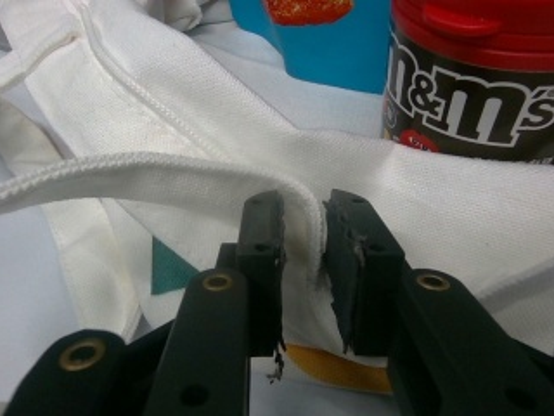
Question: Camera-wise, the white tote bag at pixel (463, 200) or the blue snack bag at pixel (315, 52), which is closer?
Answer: the white tote bag

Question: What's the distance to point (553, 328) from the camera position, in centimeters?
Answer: 9.0 cm

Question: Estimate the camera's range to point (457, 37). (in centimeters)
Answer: 8.2 cm

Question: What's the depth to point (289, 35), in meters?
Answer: 0.175 m

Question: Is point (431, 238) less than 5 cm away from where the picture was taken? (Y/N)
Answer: N

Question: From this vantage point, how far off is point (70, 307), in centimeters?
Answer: 12.6 cm

